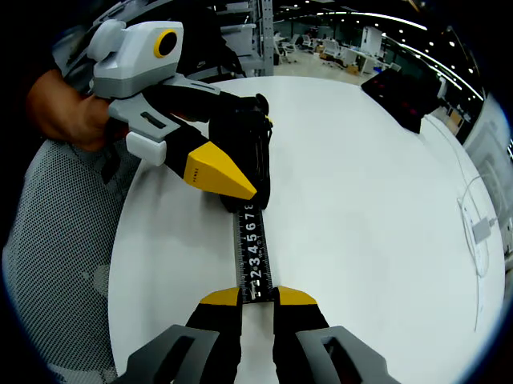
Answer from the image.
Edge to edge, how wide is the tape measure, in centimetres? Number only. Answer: 2.3
